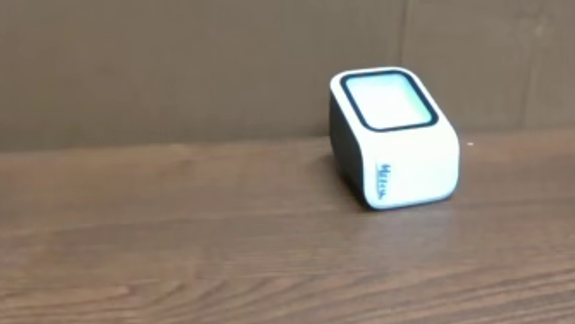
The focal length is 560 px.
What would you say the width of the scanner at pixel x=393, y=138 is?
10.7 centimeters
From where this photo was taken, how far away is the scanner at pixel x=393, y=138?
46.6 centimeters
